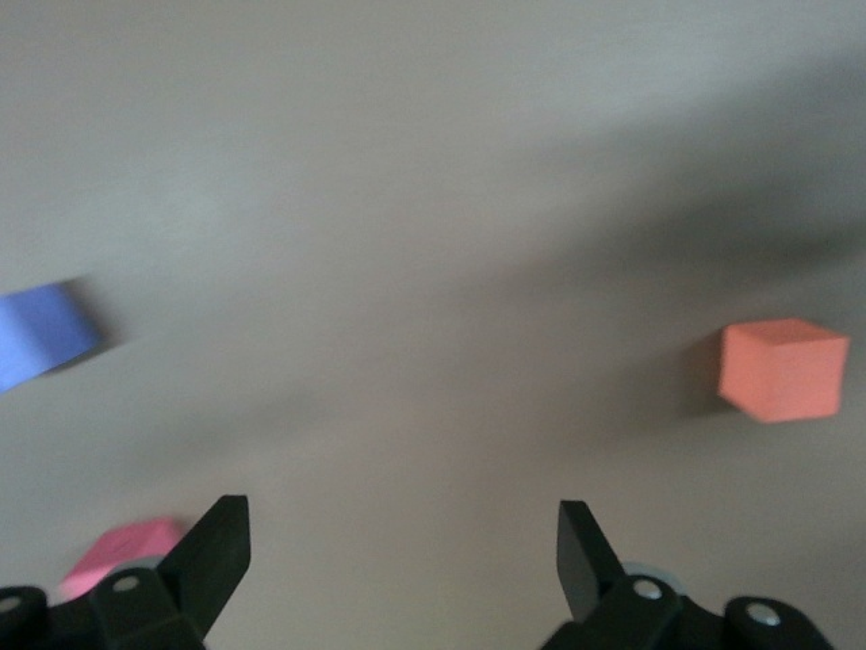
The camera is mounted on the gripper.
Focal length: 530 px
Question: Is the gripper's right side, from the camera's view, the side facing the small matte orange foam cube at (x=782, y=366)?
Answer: yes

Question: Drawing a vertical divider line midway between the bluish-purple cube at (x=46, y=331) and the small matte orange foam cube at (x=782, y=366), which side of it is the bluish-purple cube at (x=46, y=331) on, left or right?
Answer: left

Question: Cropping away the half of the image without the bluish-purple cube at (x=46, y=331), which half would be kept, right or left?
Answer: left

